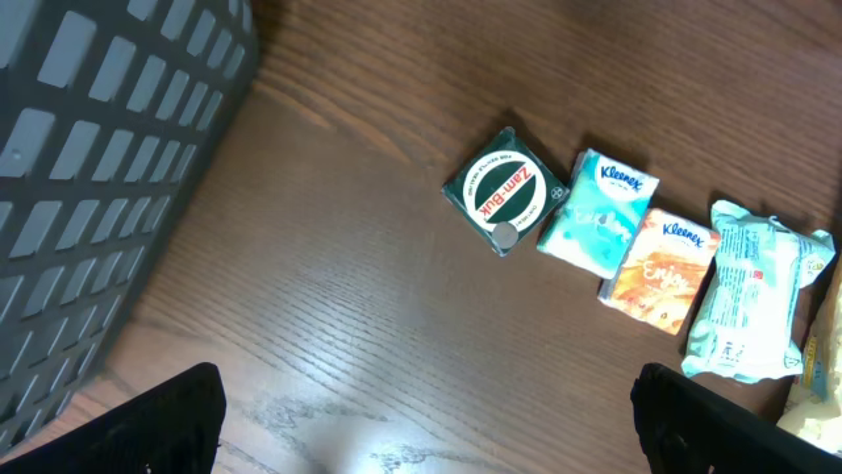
**How far does the packet at (772, 261) sit to either side of the jaws? Answer in inches.**
right by 9.0

**Distance from the jaw tips to the packet at (772, 261) along the approach axis? Answer in inches. Digits only.**
6.8

